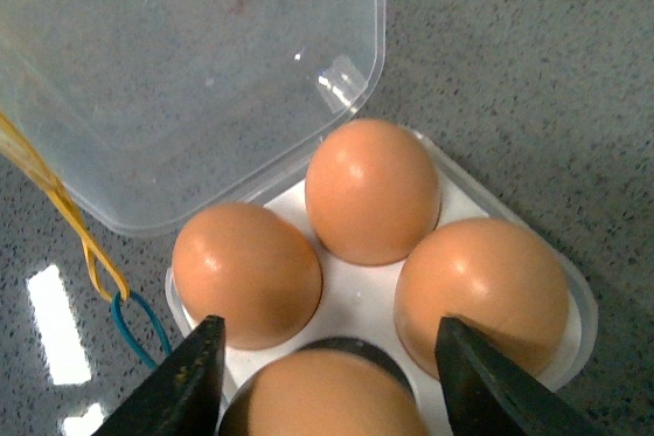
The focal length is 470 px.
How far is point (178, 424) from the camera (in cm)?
7.2
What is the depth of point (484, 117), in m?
0.200
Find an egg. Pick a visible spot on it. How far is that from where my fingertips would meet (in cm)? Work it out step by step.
Where the fingertips would meet: at (322, 330), depth ≈ 10.0 cm
Egg: at (247, 269), depth ≈ 12.4 cm
Ahead = object depth - fingertip depth = 12.4 - 10.0 = 2.4 cm
Right of the fingertips ≈ -1.8 cm
Down from the fingertips ≈ -1.1 cm
Total distance = √(ahead² + right² + down²) = √(2.4² + (-1.8)² + (-1.1)²) = 3.2 cm
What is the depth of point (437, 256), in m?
0.109
